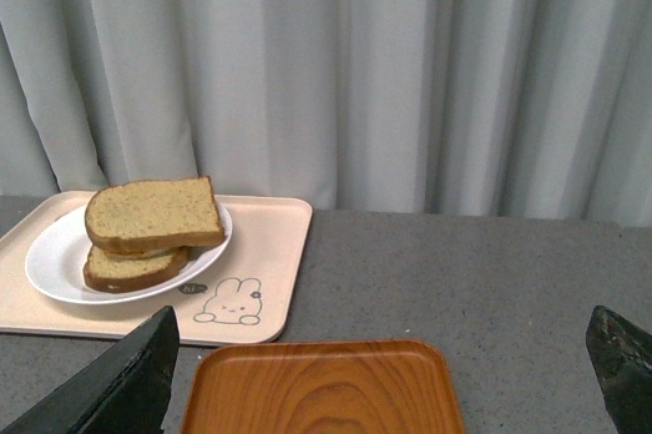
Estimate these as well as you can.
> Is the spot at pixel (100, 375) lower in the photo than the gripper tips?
yes
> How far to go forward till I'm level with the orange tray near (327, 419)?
18.5 centimeters
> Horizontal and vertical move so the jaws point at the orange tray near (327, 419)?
1.3 centimeters left / 28.1 centimeters down
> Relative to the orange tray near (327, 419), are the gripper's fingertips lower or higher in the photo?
higher
